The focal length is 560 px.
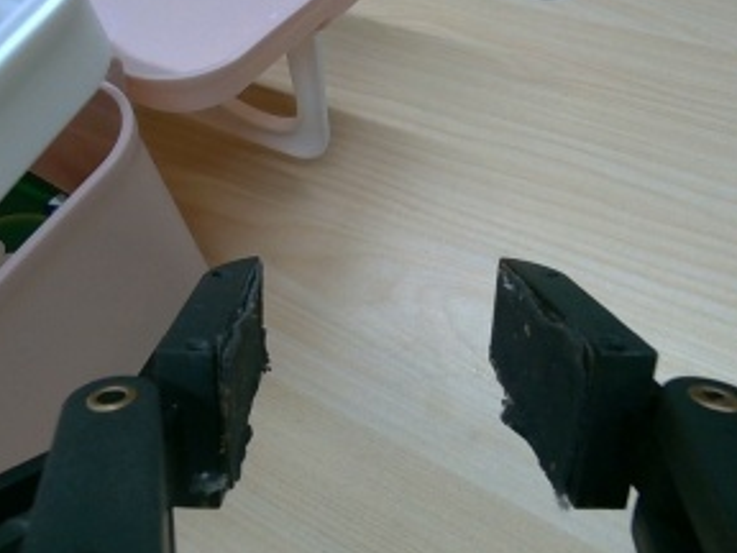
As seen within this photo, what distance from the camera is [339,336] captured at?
25.5 centimetres

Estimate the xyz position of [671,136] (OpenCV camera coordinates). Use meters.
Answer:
(0.160, -0.074, 0.303)

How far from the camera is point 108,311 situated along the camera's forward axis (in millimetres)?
172

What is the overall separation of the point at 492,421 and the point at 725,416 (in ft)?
0.56

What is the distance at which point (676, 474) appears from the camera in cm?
6.4

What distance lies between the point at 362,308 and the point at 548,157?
5.18 inches

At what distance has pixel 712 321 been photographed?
251 millimetres

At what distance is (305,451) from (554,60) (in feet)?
0.87

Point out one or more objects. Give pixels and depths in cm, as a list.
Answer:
- box wall (49,331): 15.2 cm

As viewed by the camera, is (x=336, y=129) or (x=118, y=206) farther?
(x=336, y=129)

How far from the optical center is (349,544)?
21.2 cm

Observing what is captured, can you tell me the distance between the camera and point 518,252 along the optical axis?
10.72 inches

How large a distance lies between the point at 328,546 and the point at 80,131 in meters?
0.18

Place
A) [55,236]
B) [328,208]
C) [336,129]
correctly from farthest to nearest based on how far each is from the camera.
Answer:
[336,129]
[328,208]
[55,236]

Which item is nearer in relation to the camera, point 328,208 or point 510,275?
point 510,275

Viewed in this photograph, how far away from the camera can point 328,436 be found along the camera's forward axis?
0.23 meters

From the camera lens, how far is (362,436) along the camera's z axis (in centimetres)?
23.2

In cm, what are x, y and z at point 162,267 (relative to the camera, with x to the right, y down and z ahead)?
(-7.2, -0.3, 18.9)
